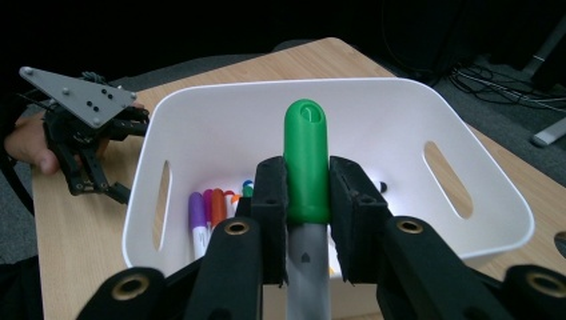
Depth to the green-capped marker at pixel (x=306, y=163), please. [millimetres] Reply in plain English. -> It's 103mm away.
Which one's further back, the surface at (x=514, y=246) or the surface at (x=31, y=202)? Reply in plain English. -> The surface at (x=31, y=202) lies farther out.
Tell me whether the surface at (x=319, y=194) is closer to the camera than the surface at (x=358, y=108). Write 1 for yes and 0 for no. -> 1
